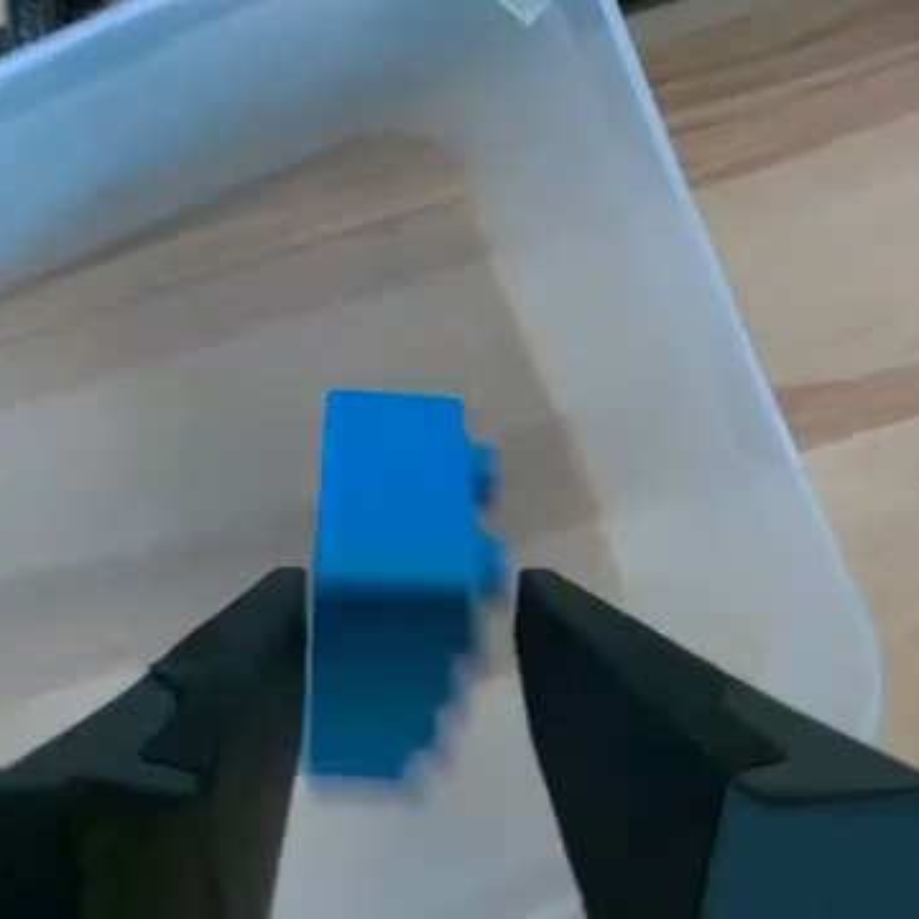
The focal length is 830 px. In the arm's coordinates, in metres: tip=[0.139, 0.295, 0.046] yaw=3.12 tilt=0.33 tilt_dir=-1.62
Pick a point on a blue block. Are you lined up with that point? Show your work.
Blue block: at (394, 514)
Where the gripper would land: (423, 611)
Error right in the picture ≈ -0.004 m
Error up in the picture ≈ 0.013 m
Picture right, in the arm's axes = (cos(yaw), sin(yaw)) = (cos(3.12), sin(3.12)) = (-1.000, 0.022)
Picture up, in the arm's axes = (-sin(yaw), cos(yaw)) = (-0.022, -1.000)
Move = error right · picture right + error up · picture up = -0.004 · (-1.000, 0.022) + 0.013 · (-0.022, -1.000) = (0.004, -0.013) m
Goal = tip + move = (0.139, 0.295) + (0.004, -0.013) = (0.143, 0.282) m
Length of the move = √(0.004² + (-0.013)²) = 0.014 m
Lined up (within 0.02 m)? 0.014 < 0.02, so yes
